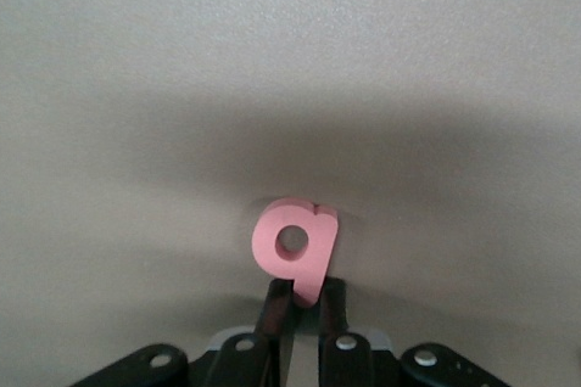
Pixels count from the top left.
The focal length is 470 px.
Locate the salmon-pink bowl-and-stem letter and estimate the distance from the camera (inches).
(294, 246), 6 in
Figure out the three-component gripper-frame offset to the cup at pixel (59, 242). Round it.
The camera can't see the cup from here.
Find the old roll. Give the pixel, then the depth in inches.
I don't see any old roll in this image.
